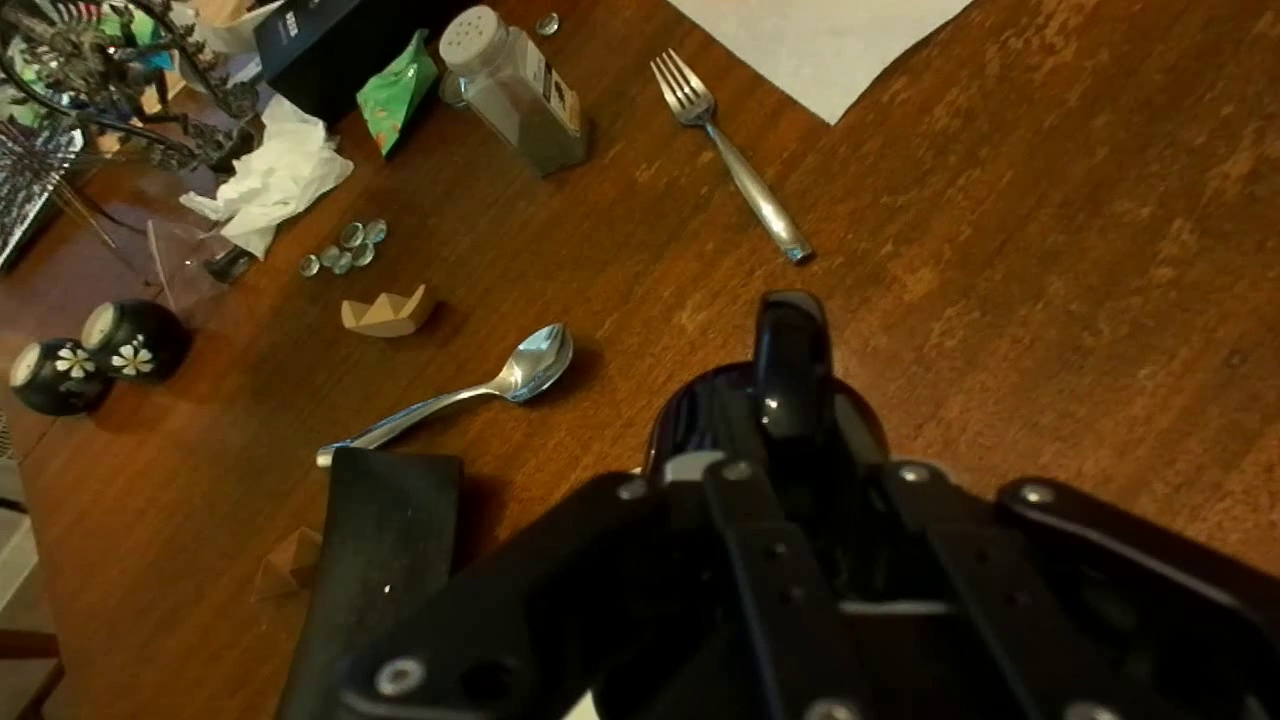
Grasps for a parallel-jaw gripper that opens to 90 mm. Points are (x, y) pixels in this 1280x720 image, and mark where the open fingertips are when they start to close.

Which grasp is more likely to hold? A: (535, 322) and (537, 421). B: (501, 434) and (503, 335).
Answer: A

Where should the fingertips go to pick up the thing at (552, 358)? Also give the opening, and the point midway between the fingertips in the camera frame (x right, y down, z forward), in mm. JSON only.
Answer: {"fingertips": [[539, 314], [551, 424]], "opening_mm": 74, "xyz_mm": [-58, 3, 427]}

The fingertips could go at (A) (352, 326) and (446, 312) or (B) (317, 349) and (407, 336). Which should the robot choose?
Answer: A

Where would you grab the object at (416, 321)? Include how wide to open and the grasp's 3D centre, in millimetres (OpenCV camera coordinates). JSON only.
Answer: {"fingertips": [[391, 349], [404, 289]], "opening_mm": 45, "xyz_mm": [-169, -29, 501]}

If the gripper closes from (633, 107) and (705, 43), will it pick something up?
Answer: Yes

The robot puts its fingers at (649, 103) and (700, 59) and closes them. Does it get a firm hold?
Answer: Yes

